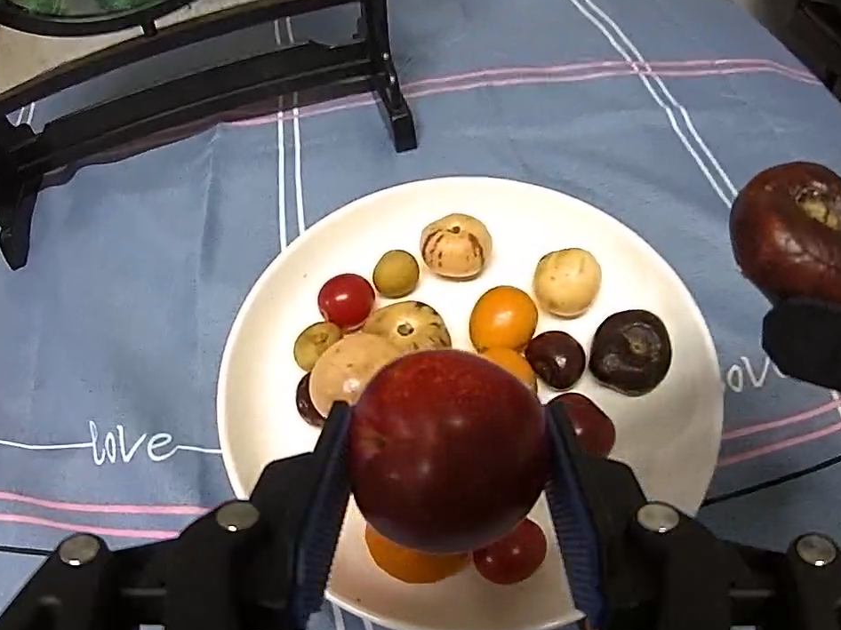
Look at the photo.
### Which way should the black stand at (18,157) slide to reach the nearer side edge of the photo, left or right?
left

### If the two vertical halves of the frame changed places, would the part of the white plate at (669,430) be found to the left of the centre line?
yes

